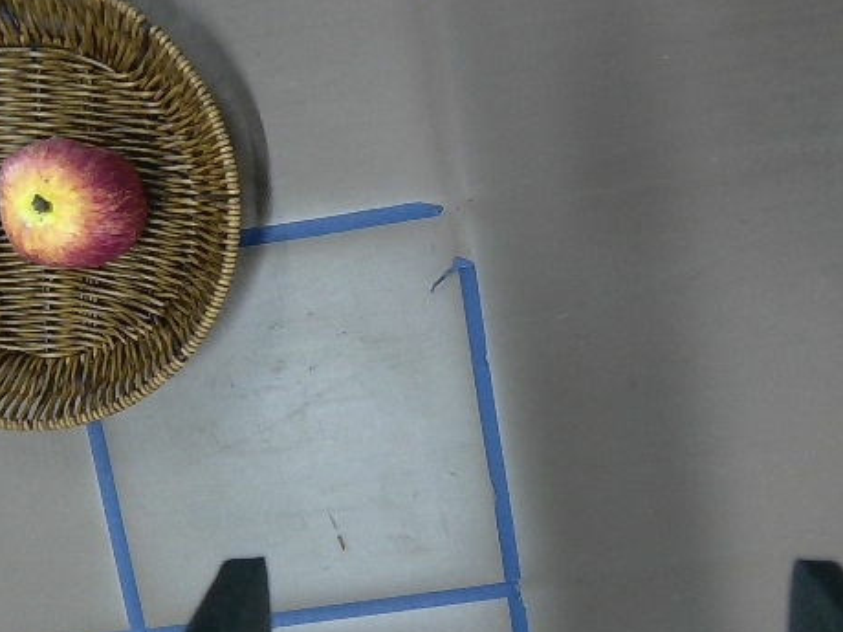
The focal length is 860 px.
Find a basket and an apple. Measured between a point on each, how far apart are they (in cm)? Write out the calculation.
Basket: at (197, 294), depth ≈ 48.0 cm
Apple: at (72, 204), depth ≈ 43.8 cm
Difference in the image plane ≈ 6.9 cm
Depth difference = 48.0 - 43.8 = 4.2 cm
Total distance = √(difference in the image plane² + depth difference²) = √(6.9² + 4.2²) = 8.1 cm
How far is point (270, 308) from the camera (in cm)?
50.2
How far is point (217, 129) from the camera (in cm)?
45.5
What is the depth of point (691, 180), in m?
0.483
